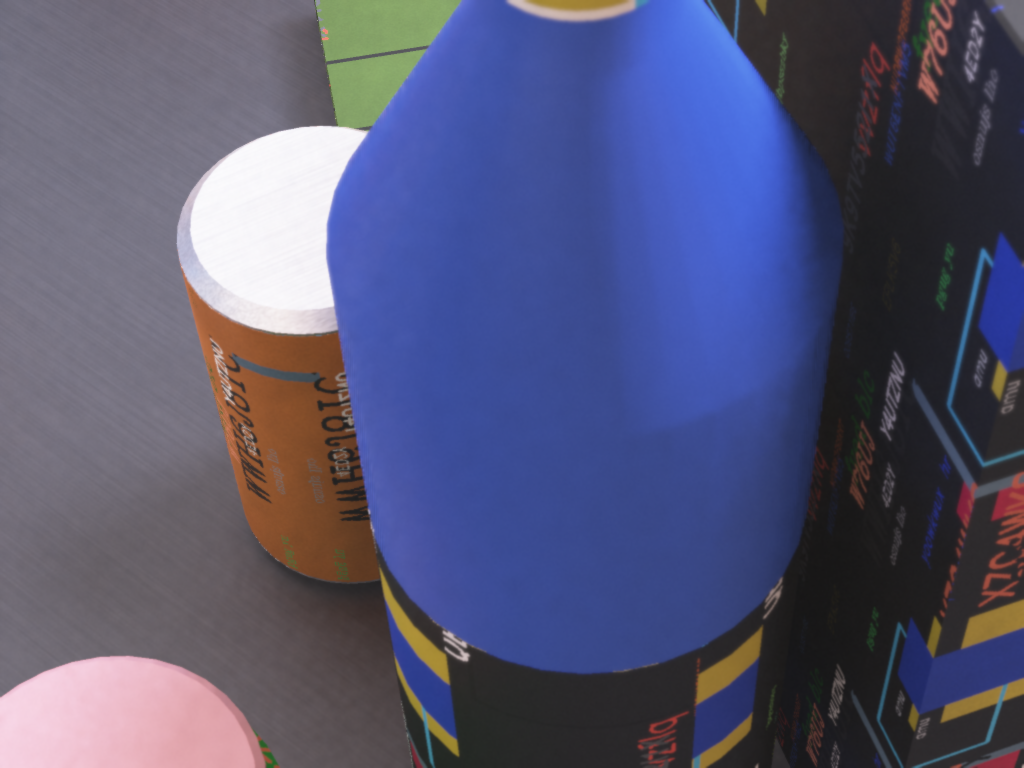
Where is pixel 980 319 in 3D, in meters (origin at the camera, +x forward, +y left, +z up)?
(0.341, -0.076, 0.010)

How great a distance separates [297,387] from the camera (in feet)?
1.672

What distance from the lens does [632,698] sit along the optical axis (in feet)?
1.329

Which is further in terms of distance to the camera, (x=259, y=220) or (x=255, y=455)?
(x=255, y=455)

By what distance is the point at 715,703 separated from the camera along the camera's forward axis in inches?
16.60

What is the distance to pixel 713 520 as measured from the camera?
14.27 inches

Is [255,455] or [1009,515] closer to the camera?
[1009,515]

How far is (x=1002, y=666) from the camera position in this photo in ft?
1.406

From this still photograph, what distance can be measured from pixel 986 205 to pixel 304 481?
0.258 metres

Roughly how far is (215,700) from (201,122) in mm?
294

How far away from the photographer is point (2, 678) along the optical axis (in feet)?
1.887

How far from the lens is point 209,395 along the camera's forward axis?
629mm

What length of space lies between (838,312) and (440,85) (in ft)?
0.382

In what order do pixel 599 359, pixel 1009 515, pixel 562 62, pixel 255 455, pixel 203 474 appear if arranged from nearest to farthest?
pixel 562 62
pixel 599 359
pixel 1009 515
pixel 255 455
pixel 203 474

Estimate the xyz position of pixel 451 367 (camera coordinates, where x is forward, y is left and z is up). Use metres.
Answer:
(0.334, 0.010, 0.003)

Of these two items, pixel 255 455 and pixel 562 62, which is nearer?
pixel 562 62

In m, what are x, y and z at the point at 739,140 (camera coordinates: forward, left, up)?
(0.325, -0.035, 0.038)

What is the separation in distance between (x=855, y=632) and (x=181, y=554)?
0.714 feet

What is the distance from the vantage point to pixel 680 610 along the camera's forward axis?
1.256ft

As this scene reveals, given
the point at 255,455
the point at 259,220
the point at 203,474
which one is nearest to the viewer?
the point at 259,220

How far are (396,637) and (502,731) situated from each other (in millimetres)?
32

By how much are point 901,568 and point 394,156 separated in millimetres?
145

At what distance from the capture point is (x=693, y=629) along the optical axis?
15.39 inches
